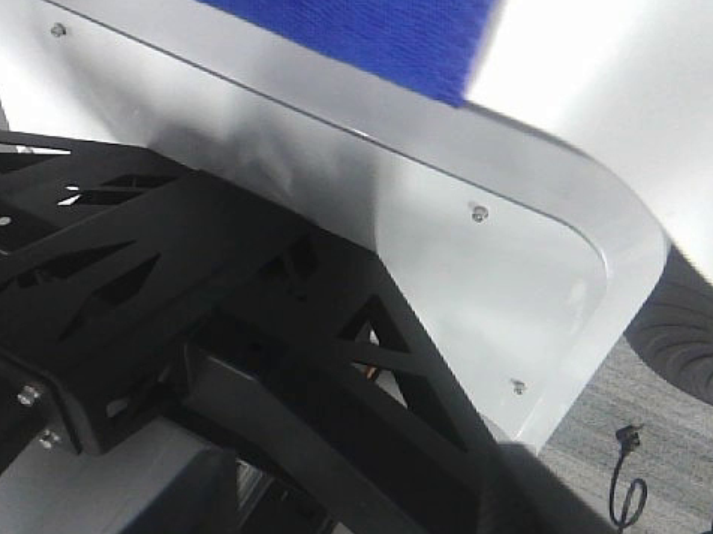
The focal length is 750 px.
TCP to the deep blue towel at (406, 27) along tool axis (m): 0.054
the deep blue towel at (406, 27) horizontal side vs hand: right
